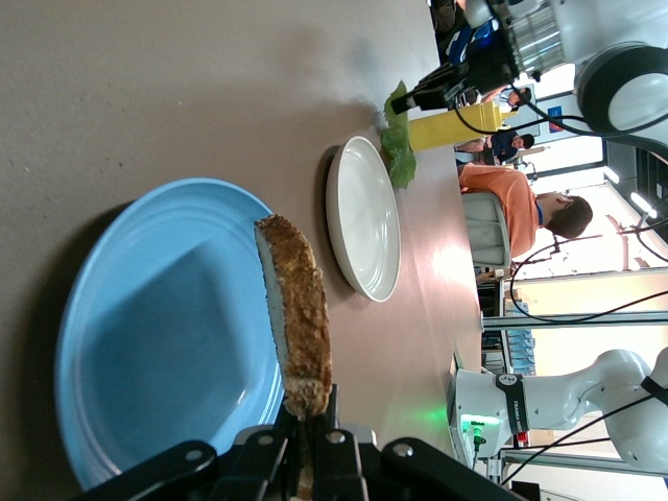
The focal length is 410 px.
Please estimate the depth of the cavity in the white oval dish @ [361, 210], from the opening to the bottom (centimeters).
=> approximately 1.9 cm
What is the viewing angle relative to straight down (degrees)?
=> approximately 65 deg
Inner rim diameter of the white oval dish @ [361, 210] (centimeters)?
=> approximately 19.2 cm
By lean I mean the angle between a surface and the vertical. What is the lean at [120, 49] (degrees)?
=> approximately 90 deg
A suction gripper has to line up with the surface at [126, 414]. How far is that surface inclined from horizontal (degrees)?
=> approximately 2 deg
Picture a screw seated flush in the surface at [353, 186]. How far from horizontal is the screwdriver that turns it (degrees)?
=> approximately 87 deg
